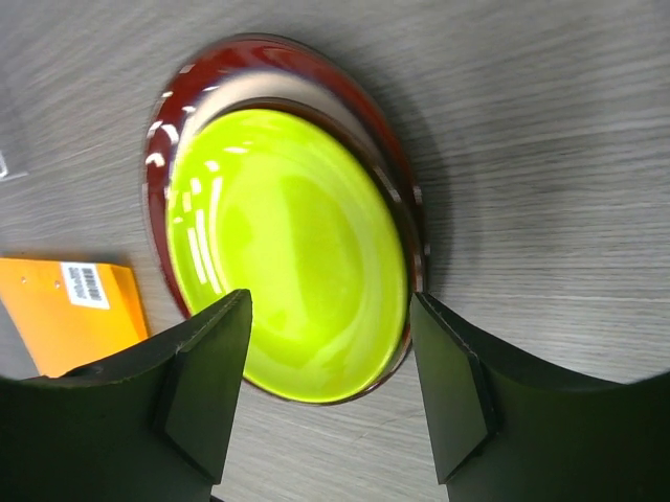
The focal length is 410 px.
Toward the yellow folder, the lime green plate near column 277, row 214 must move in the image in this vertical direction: down.
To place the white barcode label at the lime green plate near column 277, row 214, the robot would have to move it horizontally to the right in the image.
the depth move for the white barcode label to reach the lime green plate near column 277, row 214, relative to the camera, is closer
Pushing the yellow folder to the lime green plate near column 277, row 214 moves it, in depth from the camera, closer
